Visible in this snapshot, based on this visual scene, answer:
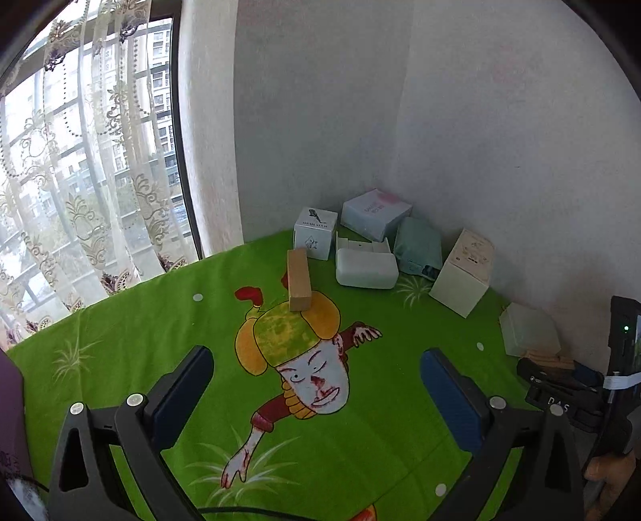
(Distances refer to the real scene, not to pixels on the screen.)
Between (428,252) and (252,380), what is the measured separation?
0.722ft

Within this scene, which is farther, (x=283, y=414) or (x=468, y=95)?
(x=468, y=95)

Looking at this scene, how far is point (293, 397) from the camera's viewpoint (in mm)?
160

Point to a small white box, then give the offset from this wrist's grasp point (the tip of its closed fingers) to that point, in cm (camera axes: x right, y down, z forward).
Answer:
(315, 233), offset (-0.1, -7.9, 12.0)

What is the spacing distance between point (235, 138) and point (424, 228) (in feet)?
0.79

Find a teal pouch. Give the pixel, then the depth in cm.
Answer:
(419,247), 25.7 cm

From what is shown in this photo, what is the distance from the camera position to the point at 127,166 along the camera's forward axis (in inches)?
14.94

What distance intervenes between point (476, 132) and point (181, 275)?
373 millimetres

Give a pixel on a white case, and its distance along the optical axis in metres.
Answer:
(367,269), 0.233 metres

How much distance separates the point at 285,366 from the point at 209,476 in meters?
0.10

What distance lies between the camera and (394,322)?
21.5 centimetres

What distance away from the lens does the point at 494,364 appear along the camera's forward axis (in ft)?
0.59

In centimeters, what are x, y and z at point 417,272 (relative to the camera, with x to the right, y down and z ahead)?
(11.2, -0.4, 25.9)

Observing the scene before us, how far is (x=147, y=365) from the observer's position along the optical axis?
16.0 centimetres

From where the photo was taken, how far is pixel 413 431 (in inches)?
5.63

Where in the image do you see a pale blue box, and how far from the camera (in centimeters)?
(375, 213), 29.3 centimeters

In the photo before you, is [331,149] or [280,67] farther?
[331,149]

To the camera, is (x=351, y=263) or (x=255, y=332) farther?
(x=351, y=263)

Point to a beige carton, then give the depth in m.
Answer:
(465, 273), 0.201 m

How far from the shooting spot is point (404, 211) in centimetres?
31.0

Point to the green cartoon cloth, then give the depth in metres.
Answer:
(160, 321), 0.192 metres

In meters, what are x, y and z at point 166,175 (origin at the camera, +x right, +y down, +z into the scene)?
(-0.348, -0.234, 0.461)

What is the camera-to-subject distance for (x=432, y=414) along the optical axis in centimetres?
15.2
